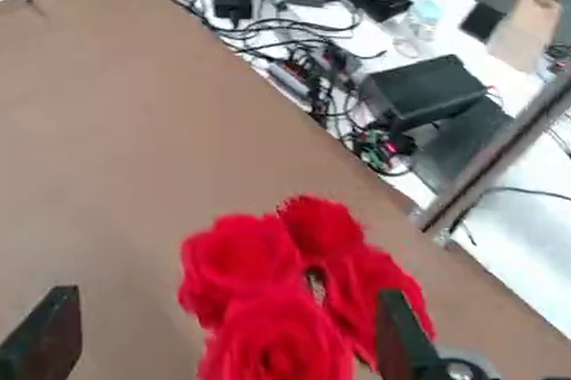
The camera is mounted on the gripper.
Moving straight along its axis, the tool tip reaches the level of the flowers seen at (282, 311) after 15.5 cm.
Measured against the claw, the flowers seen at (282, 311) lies right.
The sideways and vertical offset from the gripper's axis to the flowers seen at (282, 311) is 2.1 cm to the right and 8.5 cm down.
